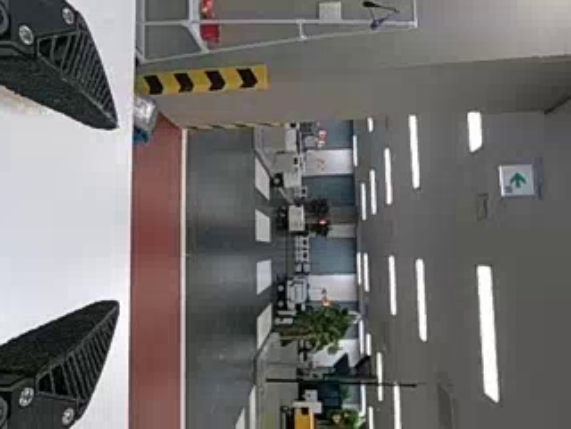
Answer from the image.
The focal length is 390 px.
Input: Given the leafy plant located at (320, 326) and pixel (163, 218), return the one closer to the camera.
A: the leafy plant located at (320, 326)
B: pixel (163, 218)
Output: B: pixel (163, 218)
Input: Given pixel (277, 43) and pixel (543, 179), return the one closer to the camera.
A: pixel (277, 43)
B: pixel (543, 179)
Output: A: pixel (277, 43)
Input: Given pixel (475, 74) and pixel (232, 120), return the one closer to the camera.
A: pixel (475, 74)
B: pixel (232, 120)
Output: A: pixel (475, 74)
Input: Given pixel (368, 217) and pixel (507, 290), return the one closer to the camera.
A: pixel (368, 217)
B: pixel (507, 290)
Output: B: pixel (507, 290)
